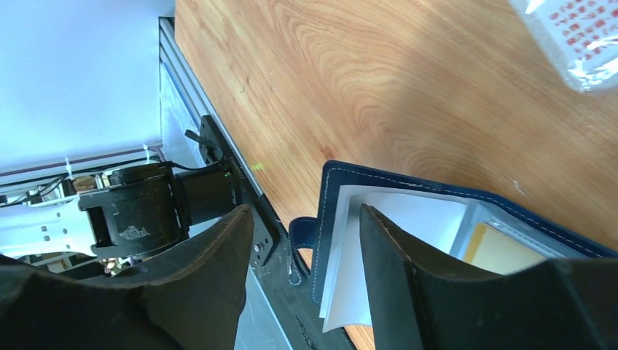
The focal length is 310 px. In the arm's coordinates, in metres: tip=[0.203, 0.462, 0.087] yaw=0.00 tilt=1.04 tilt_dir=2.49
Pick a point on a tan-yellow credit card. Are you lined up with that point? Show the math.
Tan-yellow credit card: pixel (496, 253)
Where the gripper would land if lowered straight down: (318, 203)
Gap right in the picture ≈ 0.065 m
Gap up in the picture ≈ -0.017 m
Picture right, in the arm's axes = (cos(yaw), sin(yaw)) = (cos(0.00), sin(0.00)) = (1.000, 0.000)
Picture up, in the arm's axes = (-sin(yaw), cos(yaw)) = (0.000, 1.000)
Move = gap right * picture right + gap up * picture up = 0.065 * (1.000, 0.000) + (-0.017) * (0.000, 1.000) = (0.065, -0.017) m
New position = tip + move = (0.203, 0.462) + (0.065, -0.017) = (0.268, 0.445) m
Distance to move = sqrt(0.065^2 + (-0.017)^2) = 0.067 m
Lined up (within 0.02 m)? 0.067 >= 0.02, so no
